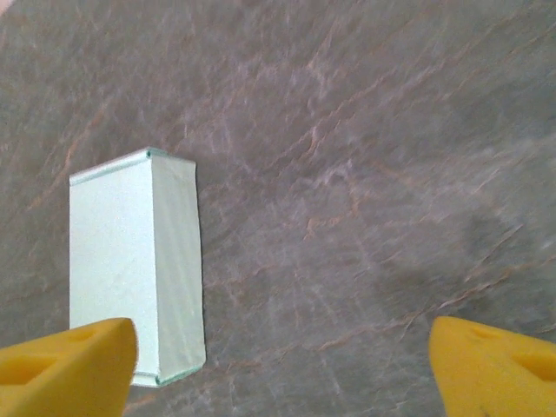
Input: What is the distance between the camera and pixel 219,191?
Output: Roughly 25.0 centimeters.
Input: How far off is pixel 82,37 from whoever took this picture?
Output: Roughly 37.4 centimeters.
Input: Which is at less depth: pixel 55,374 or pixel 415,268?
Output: Pixel 55,374.
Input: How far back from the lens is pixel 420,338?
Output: Roughly 17.1 centimeters.
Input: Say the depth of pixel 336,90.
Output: Roughly 20.8 centimeters.
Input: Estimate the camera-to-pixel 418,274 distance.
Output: Roughly 17.5 centimeters.
